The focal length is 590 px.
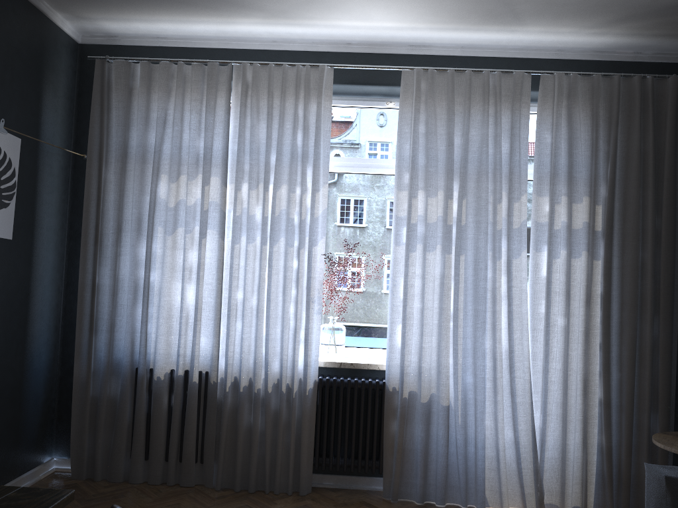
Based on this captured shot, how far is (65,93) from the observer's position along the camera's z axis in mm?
3960

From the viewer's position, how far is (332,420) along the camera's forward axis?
3785 millimetres

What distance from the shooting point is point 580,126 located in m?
3.75

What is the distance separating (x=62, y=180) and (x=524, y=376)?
10.8 ft

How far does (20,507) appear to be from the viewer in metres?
1.55

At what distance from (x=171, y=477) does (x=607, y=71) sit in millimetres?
3937

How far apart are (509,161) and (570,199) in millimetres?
452

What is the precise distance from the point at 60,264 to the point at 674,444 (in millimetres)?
3860

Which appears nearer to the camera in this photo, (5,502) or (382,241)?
(5,502)

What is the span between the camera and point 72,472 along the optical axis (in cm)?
381

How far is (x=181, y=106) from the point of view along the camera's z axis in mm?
3870

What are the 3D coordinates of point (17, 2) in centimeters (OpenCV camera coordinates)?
(-185, -150, 337)

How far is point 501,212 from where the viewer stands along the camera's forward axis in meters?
3.72

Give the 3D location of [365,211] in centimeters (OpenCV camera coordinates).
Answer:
(19, -37, 419)

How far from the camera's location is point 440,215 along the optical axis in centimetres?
379

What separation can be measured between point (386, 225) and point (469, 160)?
755mm

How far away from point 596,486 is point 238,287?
8.52 ft

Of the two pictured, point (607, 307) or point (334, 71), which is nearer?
point (607, 307)

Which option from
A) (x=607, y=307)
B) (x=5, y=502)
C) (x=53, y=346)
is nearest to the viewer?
(x=5, y=502)

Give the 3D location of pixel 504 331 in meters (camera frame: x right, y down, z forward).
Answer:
(1.06, 0.43, 3.74)

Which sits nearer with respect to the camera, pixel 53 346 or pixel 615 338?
pixel 615 338

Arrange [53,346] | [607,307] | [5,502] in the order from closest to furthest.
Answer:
[5,502]
[607,307]
[53,346]

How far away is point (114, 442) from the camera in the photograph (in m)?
3.80
